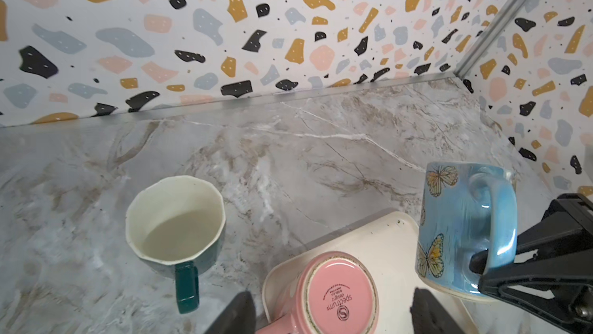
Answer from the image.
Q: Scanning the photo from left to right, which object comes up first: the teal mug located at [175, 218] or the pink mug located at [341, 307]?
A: The teal mug.
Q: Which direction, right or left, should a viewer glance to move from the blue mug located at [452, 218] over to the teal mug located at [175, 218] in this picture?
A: Left.
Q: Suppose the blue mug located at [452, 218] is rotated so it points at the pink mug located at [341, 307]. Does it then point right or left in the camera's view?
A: Left.
